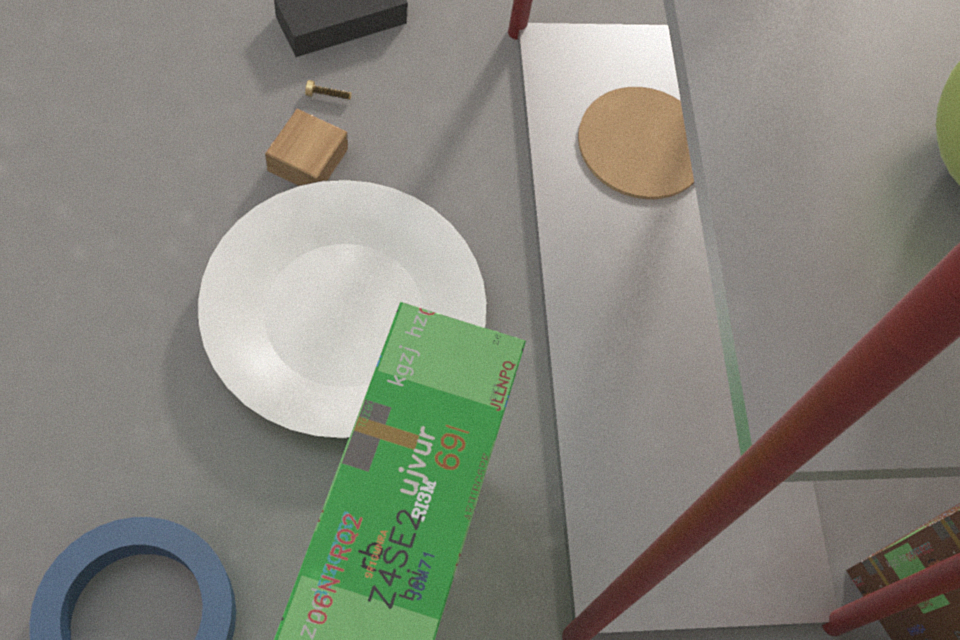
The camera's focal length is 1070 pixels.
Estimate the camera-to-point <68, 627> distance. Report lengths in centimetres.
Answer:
The depth is 60.0cm.
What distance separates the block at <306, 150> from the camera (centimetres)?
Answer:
That's 72.7cm.
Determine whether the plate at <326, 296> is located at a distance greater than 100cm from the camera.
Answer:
no
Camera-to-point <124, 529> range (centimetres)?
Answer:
Close to 60.7cm.
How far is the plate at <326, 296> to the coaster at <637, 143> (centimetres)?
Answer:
Looks like 24.9cm.
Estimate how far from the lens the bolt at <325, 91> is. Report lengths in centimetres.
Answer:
It's 76.9cm away.
